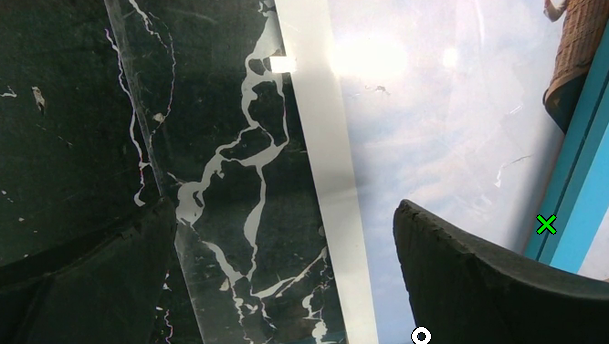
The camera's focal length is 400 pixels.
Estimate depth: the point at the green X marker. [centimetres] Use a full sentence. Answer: Along the camera's viewing axis, the point at the green X marker is 19.4 centimeters out.
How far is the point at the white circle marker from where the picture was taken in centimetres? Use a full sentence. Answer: The point at the white circle marker has a depth from the camera of 12.1 centimeters.
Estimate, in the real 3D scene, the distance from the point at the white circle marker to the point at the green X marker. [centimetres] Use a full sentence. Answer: From the point at the white circle marker to the point at the green X marker it is 11.1 centimeters.
